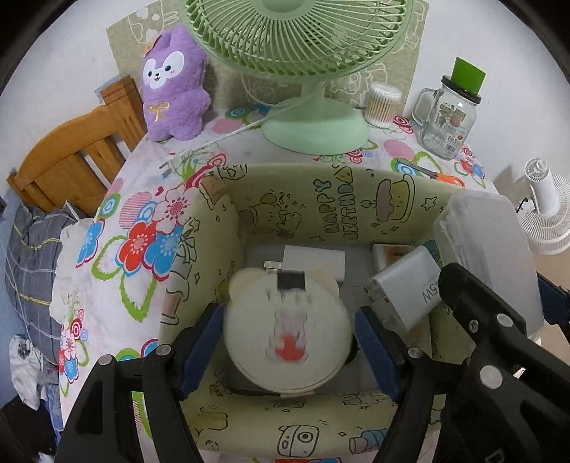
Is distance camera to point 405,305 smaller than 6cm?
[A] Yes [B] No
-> B
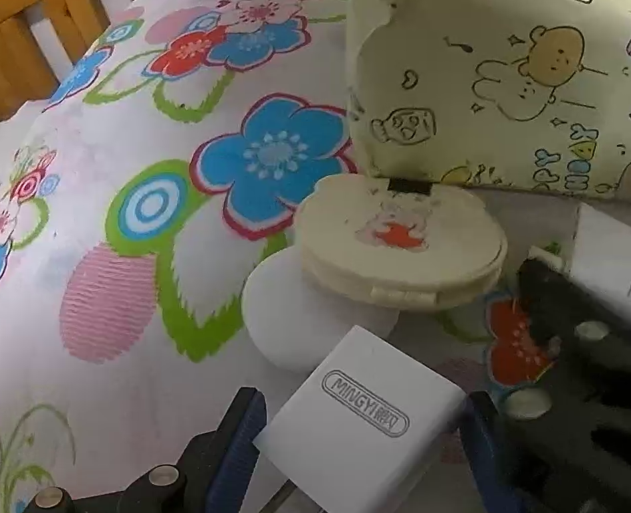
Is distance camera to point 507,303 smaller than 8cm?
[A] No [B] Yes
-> A
